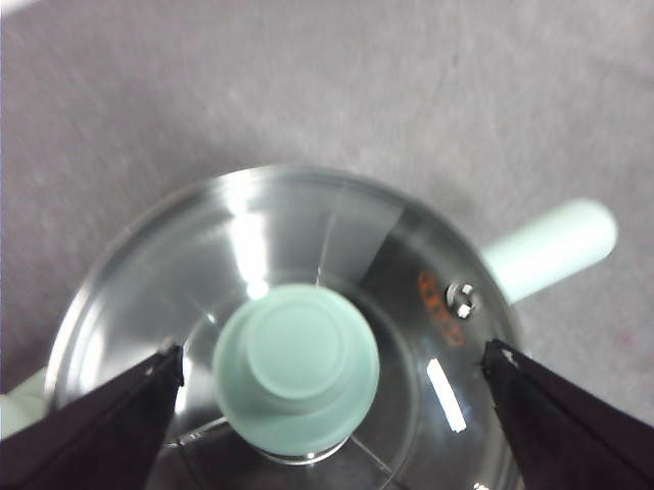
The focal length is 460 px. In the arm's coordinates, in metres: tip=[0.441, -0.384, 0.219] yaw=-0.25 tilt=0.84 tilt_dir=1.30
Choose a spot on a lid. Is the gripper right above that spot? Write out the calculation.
Lid: pixel (246, 234)
Where the gripper would land: (338, 356)
Gap right in the image ≈ -0.034 m
Gap up in the image ≈ 0.057 m
Image right, in the arm's axes = (cos(yaw), sin(yaw)) = (cos(-0.25), sin(-0.25)) = (0.969, -0.247)
Image up, in the arm's axes = (-sin(yaw), cos(yaw)) = (0.247, 0.969)
Move = gap right * image right + gap up * image up = -0.034 * (0.969, -0.247) + 0.057 * (0.247, 0.969) = (-0.019, 0.064) m
Target = tip + move = (0.441, -0.384) + (-0.019, 0.064) = (0.422, -0.320) m
Length of the move = sqrt((-0.019)^2 + 0.064^2) = 0.067 m
Lined up (within 0.02 m)? 0.067 >= 0.02, so no
